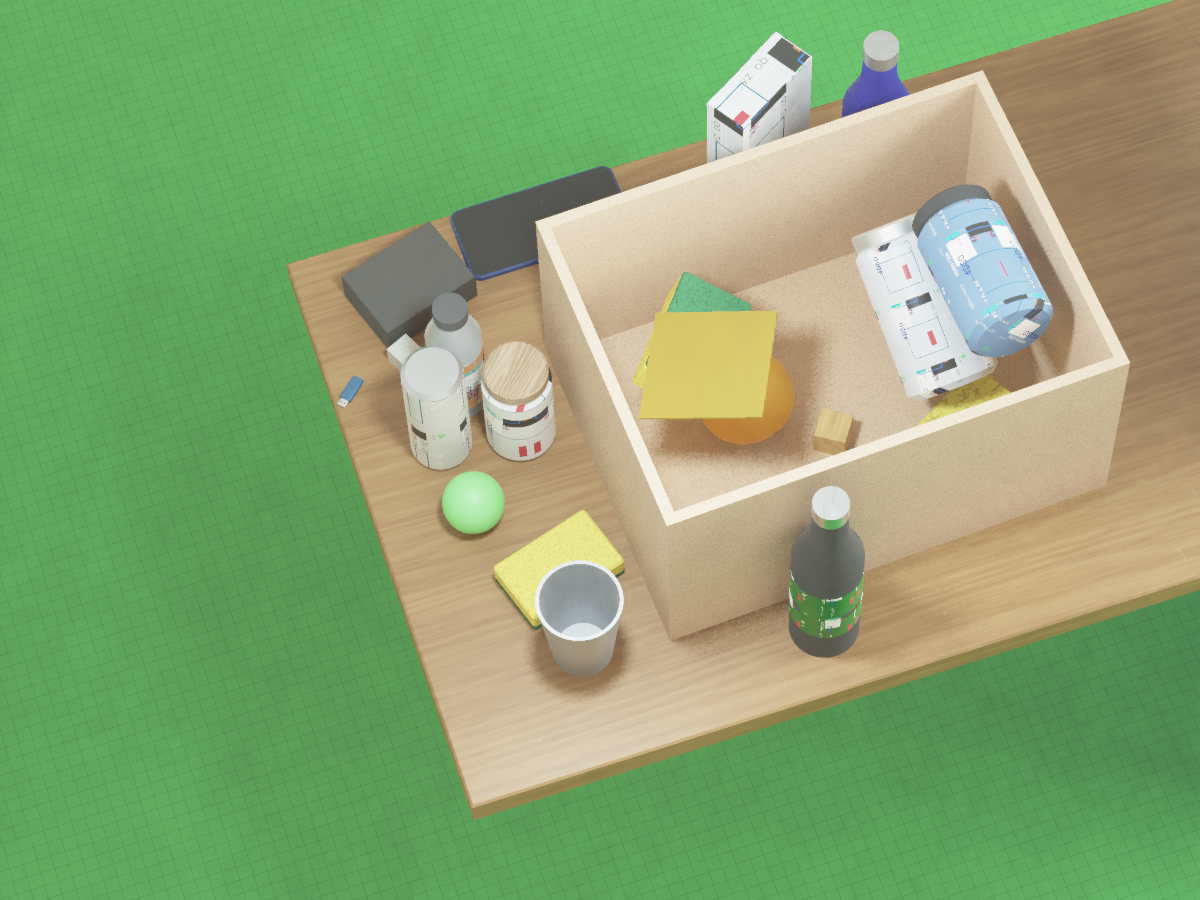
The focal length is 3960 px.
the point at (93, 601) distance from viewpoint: 4.3m
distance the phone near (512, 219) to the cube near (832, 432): 0.4m
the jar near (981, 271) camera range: 3.2m
